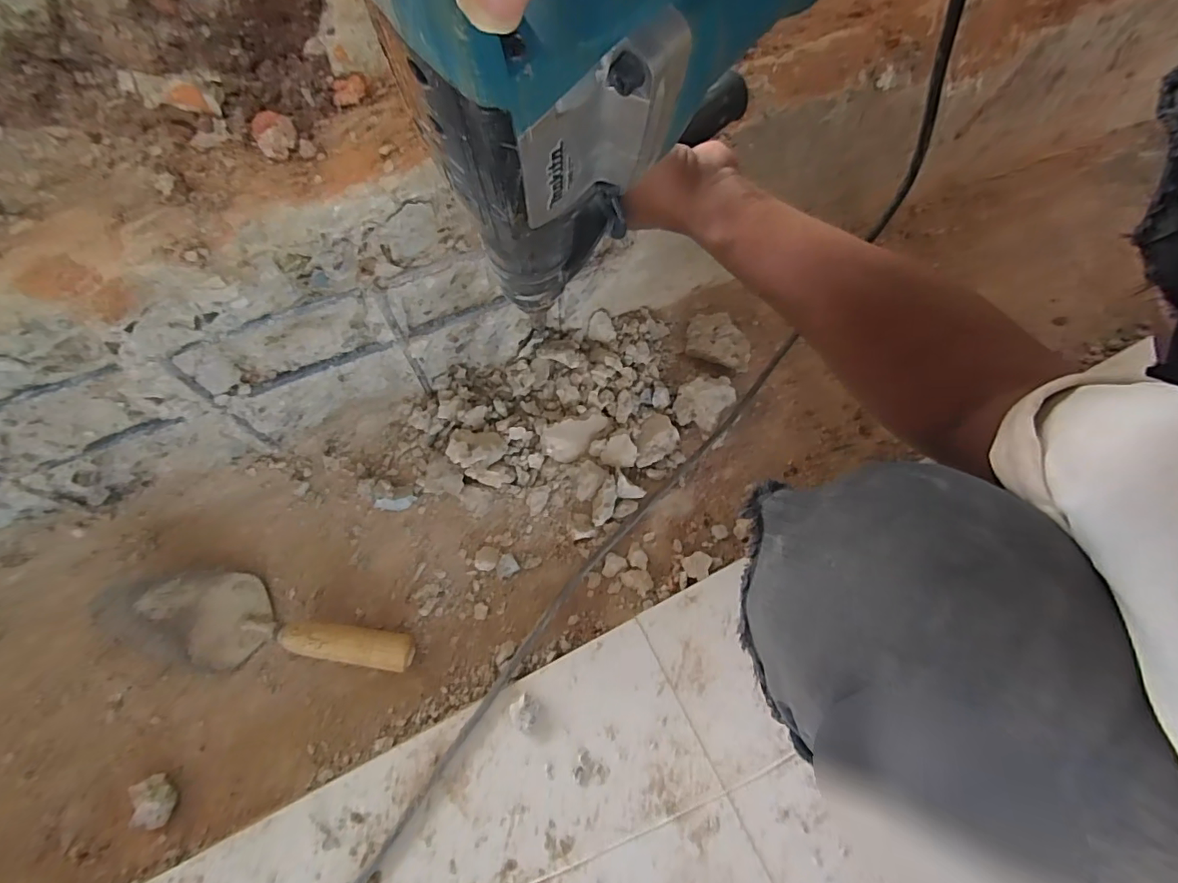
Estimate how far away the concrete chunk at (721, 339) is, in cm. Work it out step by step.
Edge pixels: (684, 345), (750, 346)
Real span ≈ 8.2 cm
Span in the image = √((750 - 684)² + (346 - 345)²) = 66 px
Focal length ≈ 510 px
Distance = focal length · real span / span in the image = 510 · 8.2 / 66 = 63.4 cm
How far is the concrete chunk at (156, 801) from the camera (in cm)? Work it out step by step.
Edge pixels: (154, 774), (154, 830)
Real span ≈ 5.1 cm
Span in the image = 830 - 774 = 56 px
Distance = focal length · real span / span in the image = 510 · 5.1 / 56 = 46.4 cm
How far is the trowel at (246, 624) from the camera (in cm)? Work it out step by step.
Edge pixels: (111, 634), (411, 636)
Real span ≈ 29.6 cm
Span in the image = √((411 - 111)² + (636 - 634)²) = 300 px
Distance = focal length · real span / span in the image = 510 · 29.6 / 300 = 50.3 cm
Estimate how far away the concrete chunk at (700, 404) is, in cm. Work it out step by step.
Edge pixels: (674, 401), (736, 401)
Real span ≈ 7.4 cm
Span in the image = 736 - 674 = 62 px
Distance = focal length · real span / span in the image = 510 · 7.4 / 62 = 60.9 cm
